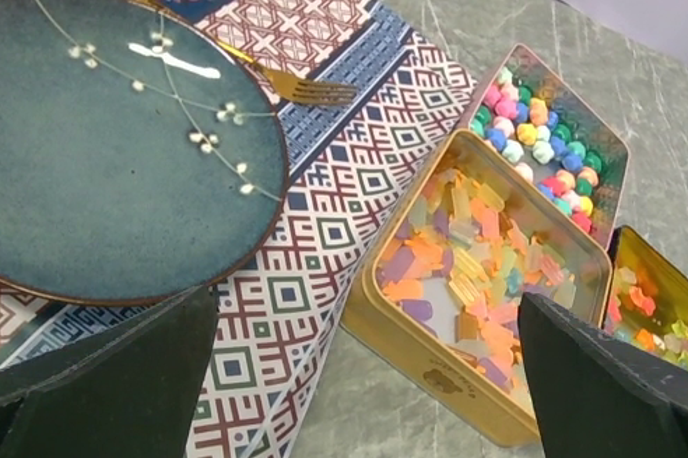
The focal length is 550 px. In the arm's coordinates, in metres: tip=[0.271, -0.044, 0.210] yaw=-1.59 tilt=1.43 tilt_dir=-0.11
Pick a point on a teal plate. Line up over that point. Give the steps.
Teal plate: at (84, 198)
Spot straight below the gripper: (195, 425)
Offset right in the image ~ -0.086 m
Offset up in the image ~ 0.113 m
Image right, in the arm's axes = (cos(yaw), sin(yaw)) = (cos(-1.59), sin(-1.59)) = (-0.019, -1.000)
Image up, in the arm's axes = (-sin(yaw), cos(yaw)) = (1.000, -0.019)
Move = offset right * image right + offset up * image up = -0.086 * (-0.019, -1.000) + 0.113 * (1.000, -0.019) = (0.115, 0.084) m
Target = tip + move = (0.271, -0.044) + (0.115, 0.084) = (0.386, 0.040) m
Length of the move = sqrt(0.115**2 + 0.084**2) = 0.142 m
Lined up to begin with (within 0.02 m)? 0.142 >= 0.02, so no
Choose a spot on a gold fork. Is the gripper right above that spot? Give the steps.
Gold fork: at (304, 91)
Spot straight below the gripper: (195, 425)
Offset right in the image ~ 0.035 m
Offset up in the image ~ 0.259 m
Image right, in the arm's axes = (cos(yaw), sin(yaw)) = (cos(-1.59), sin(-1.59)) = (-0.019, -1.000)
Image up, in the arm's axes = (-sin(yaw), cos(yaw)) = (1.000, -0.019)
Move = offset right * image right + offset up * image up = 0.035 * (-0.019, -1.000) + 0.259 * (1.000, -0.019) = (0.258, -0.040) m
Target = tip + move = (0.271, -0.044) + (0.258, -0.040) = (0.529, -0.084) m
Length of the move = sqrt(0.258**2 + (-0.040)**2) = 0.261 m
Lined up (within 0.02 m)? 0.261 >= 0.02, so no
